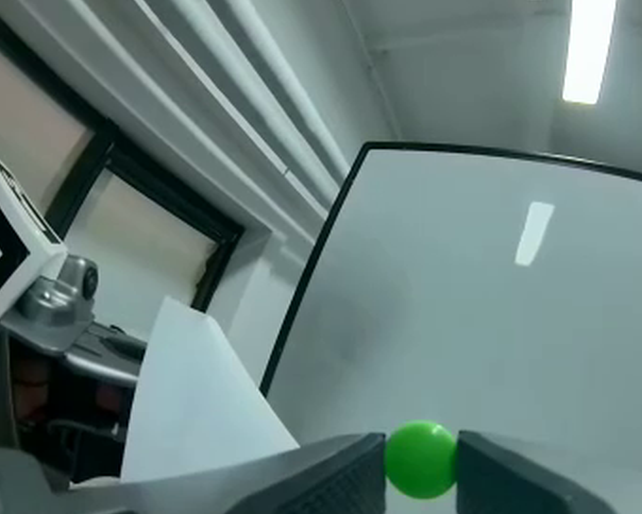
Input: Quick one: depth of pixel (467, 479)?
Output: about 77 millimeters
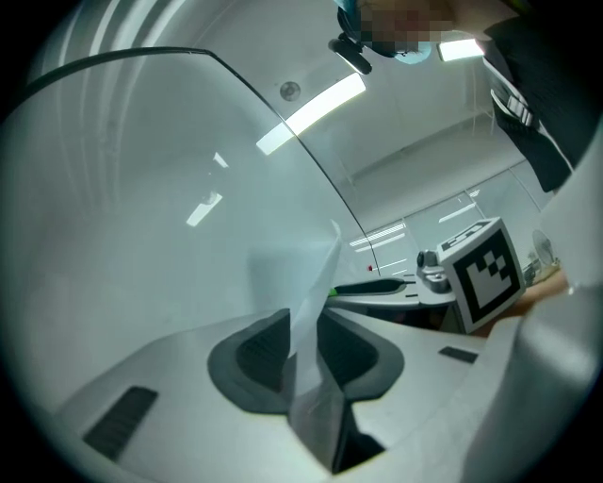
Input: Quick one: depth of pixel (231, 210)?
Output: about 100 millimeters
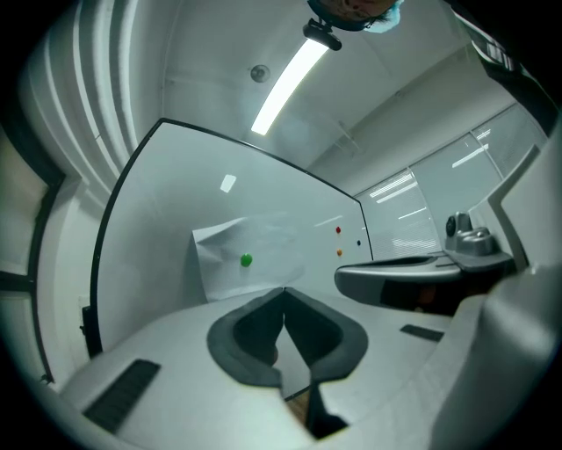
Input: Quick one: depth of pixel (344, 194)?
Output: about 768 millimeters
